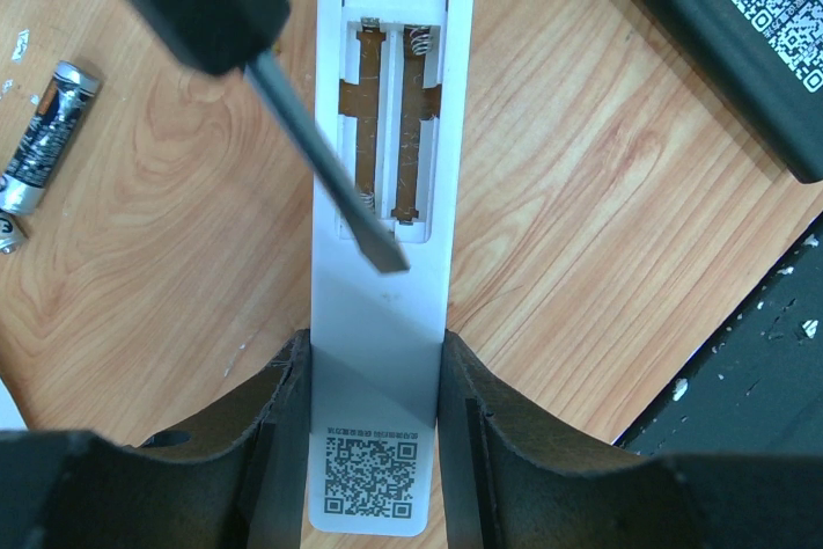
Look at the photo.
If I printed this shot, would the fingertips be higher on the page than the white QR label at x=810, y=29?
No.
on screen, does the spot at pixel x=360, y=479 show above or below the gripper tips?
Below.
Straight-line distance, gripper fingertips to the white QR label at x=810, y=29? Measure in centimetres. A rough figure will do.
14 centimetres.
